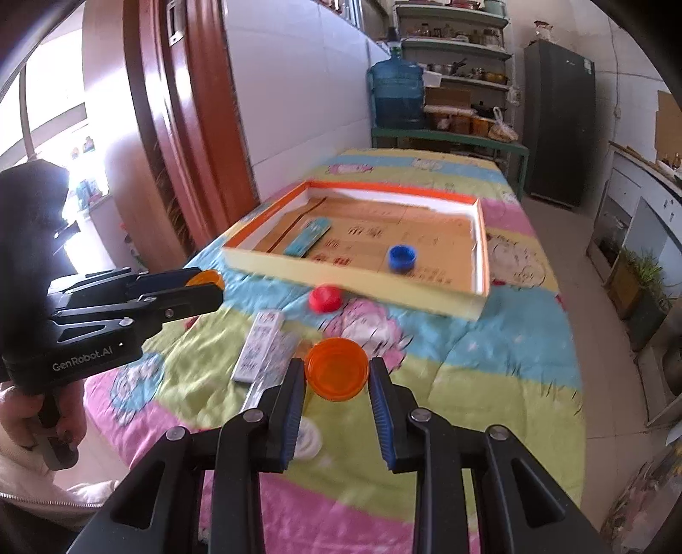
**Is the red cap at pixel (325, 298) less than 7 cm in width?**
Yes

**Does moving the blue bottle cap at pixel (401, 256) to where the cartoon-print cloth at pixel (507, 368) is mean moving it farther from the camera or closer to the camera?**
Closer

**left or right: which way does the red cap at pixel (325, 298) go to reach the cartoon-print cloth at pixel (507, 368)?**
Right

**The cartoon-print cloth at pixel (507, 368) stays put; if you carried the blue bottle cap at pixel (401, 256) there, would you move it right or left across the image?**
Right

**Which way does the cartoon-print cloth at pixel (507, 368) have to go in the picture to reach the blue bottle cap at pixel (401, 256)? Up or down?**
Up

